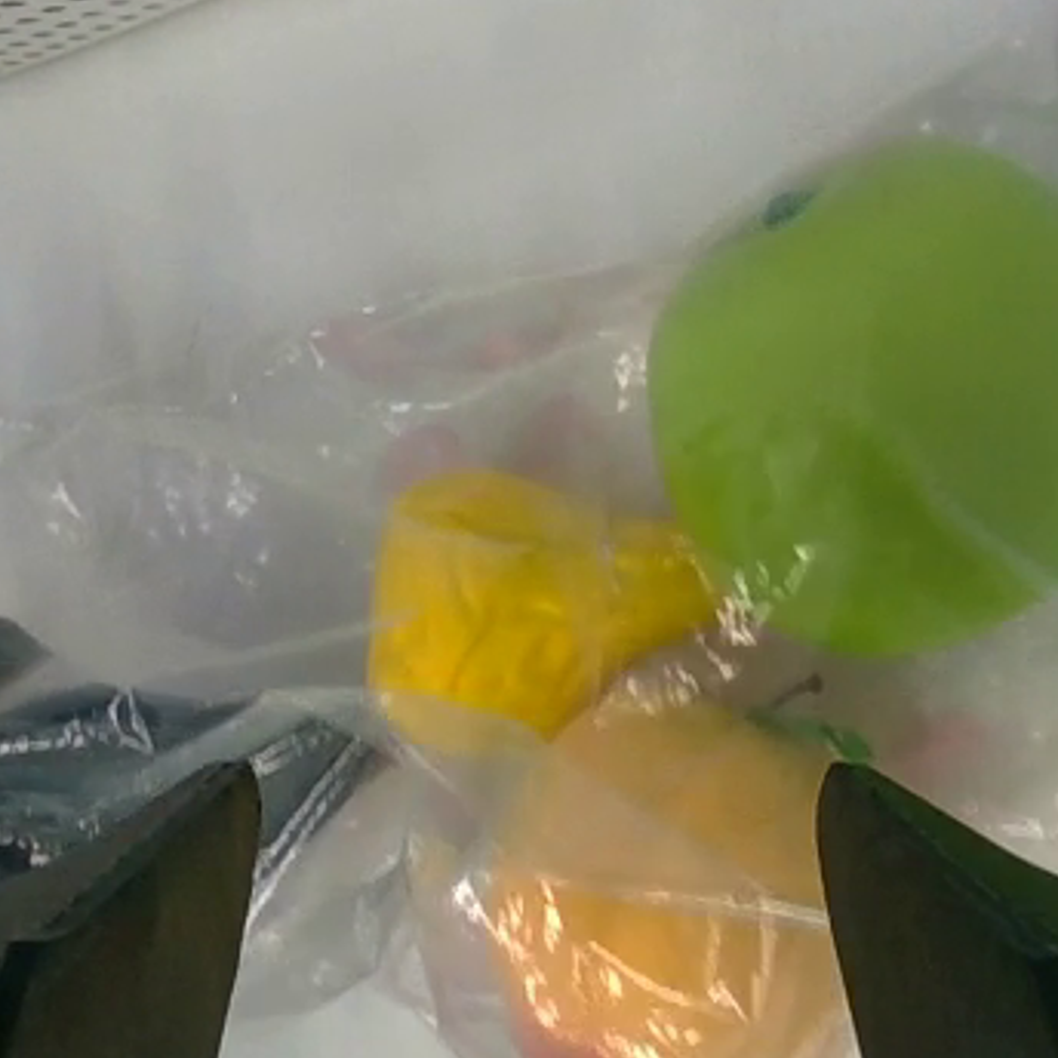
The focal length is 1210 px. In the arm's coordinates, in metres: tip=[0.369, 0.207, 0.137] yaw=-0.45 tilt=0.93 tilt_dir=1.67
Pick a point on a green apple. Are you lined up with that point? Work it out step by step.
Green apple: at (998, 376)
Going straight down, the gripper lands at: (873, 673)
Error right in the image ≈ 0.028 m
Error up in the image ≈ 0.056 m
Image right, in the arm's axes = (cos(yaw), sin(yaw)) = (cos(-0.45), sin(-0.45)) = (0.900, -0.435)
Image up, in the arm's axes = (-sin(yaw), cos(yaw)) = (0.435, 0.900)
Move = error right × image right + error up × image up = 0.028 × (0.900, -0.435) + 0.056 × (0.435, 0.900) = (0.050, 0.038) m
Target = tip + move = (0.369, 0.207) + (0.050, 0.038) = (0.419, 0.245) m
Distance to move = √(0.050² + 0.038²) = 0.063 m
Lined up (within 0.02 m)? 0.063 ≥ 0.02, so no
